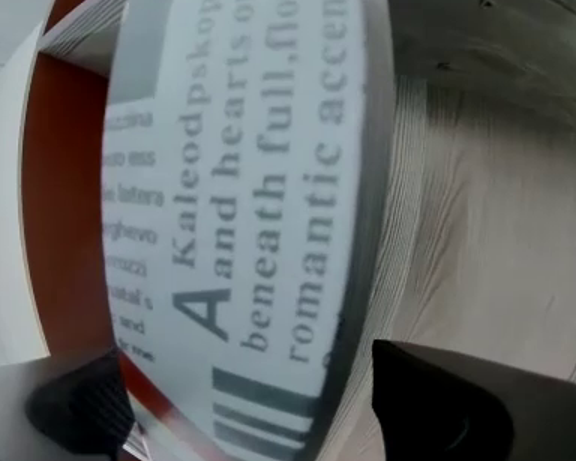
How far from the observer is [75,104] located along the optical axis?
124 mm

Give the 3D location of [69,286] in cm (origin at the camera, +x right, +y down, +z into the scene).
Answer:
(-19.1, 4.9, 14.1)

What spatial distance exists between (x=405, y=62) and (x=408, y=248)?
13.7 centimetres

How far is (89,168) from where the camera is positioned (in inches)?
5.93

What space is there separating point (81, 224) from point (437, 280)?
0.314 m

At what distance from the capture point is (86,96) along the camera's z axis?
0.130 metres

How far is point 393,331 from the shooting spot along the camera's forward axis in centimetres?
18.5

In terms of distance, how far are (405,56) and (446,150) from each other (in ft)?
0.259

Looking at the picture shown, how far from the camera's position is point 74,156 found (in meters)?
0.135

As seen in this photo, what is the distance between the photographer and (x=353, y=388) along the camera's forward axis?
0.636 feet

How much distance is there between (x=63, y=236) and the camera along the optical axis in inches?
5.30

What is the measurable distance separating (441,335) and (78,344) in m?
0.345

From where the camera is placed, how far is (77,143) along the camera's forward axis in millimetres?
135

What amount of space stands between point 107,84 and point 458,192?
317 millimetres

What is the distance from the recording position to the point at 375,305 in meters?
0.181

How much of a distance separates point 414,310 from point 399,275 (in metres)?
0.037

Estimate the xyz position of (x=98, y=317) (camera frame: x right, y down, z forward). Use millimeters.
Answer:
(-189, 88, 170)

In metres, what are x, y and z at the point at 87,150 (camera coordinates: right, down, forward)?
(-0.172, -0.073, 0.146)
